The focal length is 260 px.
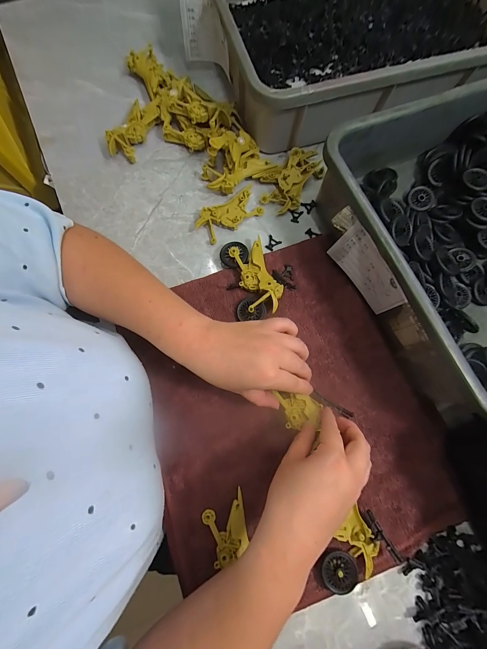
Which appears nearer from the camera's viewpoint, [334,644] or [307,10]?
[334,644]

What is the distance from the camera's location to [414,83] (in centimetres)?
36.2

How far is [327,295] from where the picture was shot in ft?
1.162

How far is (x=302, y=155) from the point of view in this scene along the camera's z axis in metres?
0.394

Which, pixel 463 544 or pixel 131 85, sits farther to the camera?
pixel 131 85

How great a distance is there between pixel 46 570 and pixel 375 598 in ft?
1.064

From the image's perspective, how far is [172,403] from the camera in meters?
0.312

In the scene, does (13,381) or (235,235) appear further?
(235,235)

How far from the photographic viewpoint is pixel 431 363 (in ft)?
0.962

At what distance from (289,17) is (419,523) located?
2.561 feet

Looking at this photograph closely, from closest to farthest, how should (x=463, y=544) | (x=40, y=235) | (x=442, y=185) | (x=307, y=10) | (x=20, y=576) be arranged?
(x=20, y=576) → (x=40, y=235) → (x=463, y=544) → (x=442, y=185) → (x=307, y=10)

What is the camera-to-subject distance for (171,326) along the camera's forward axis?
0.252 metres

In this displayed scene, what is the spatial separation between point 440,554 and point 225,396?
0.284 m

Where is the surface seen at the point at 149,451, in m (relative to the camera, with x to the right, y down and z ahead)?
(-0.090, 0.122, 0.251)

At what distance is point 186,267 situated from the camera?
1.196ft

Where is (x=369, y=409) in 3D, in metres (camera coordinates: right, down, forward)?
(0.154, 0.103, 0.320)

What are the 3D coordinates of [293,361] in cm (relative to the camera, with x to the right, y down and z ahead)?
(5.1, 3.8, 27.0)

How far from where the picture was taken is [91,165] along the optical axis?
402 millimetres

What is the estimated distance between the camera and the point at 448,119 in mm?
356

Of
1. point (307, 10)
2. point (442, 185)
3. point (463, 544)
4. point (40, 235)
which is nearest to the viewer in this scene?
point (40, 235)

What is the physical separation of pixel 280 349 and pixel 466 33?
683 mm

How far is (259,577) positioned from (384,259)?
30.0cm

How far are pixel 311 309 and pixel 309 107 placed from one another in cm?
26.3
